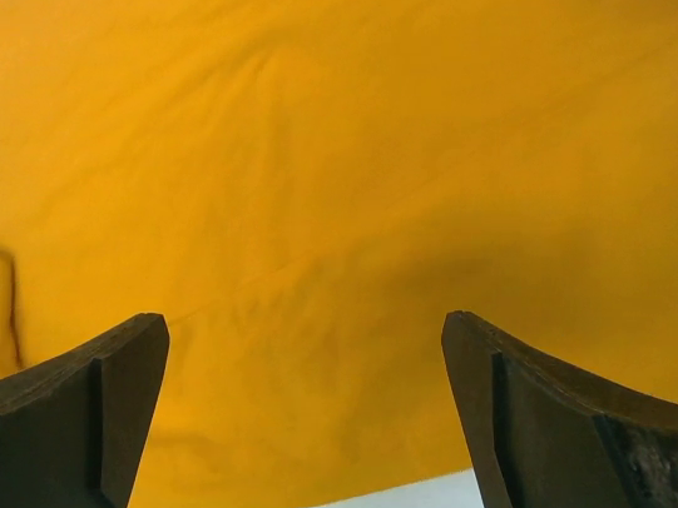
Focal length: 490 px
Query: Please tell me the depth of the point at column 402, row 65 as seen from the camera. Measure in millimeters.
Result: ~205 millimeters
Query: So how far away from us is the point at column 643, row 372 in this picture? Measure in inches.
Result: ~7.2 inches
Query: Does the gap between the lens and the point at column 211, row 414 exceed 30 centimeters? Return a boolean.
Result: False
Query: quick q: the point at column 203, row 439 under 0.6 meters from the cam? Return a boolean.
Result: True
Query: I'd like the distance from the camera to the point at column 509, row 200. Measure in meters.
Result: ~0.195 meters
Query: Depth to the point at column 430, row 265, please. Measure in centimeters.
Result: ~20.7 centimeters
